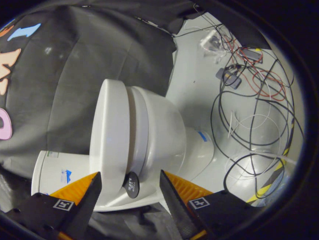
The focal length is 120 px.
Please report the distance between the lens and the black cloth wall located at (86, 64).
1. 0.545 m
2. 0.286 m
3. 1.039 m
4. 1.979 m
1

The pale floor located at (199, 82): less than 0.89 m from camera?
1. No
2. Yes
2

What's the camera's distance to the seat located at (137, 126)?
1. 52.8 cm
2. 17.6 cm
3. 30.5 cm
2

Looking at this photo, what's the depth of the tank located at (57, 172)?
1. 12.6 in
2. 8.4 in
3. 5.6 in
1

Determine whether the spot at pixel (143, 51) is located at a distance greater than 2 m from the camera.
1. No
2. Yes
1

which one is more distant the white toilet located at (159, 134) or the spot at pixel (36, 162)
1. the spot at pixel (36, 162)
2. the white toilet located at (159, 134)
1

